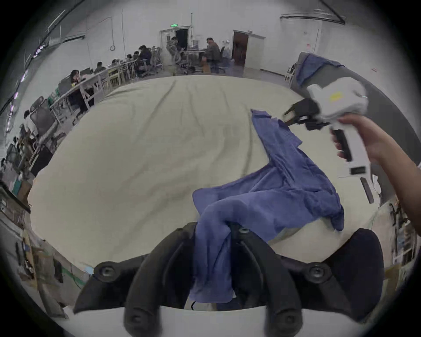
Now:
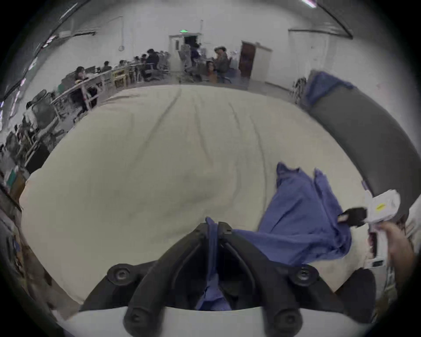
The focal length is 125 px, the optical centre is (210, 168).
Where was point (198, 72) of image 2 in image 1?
[191, 64]
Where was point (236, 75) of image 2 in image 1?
[230, 64]
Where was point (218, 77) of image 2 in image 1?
[212, 67]
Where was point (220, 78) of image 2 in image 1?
[214, 68]
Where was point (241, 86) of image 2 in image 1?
[235, 74]
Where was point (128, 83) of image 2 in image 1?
[123, 81]
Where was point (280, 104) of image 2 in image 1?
[270, 87]
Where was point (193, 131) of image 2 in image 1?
[187, 110]
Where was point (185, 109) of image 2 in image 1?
[179, 95]
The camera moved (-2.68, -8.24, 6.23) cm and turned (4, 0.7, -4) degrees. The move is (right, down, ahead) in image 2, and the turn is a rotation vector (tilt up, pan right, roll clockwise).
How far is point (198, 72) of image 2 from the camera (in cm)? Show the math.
In image 1: (191, 64)
Lens distortion: too large to triangulate
Estimated depth ~ 309.3 cm
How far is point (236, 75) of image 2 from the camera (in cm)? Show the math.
In image 1: (230, 64)
Lens distortion: too large to triangulate
Estimated depth ~ 468.9 cm
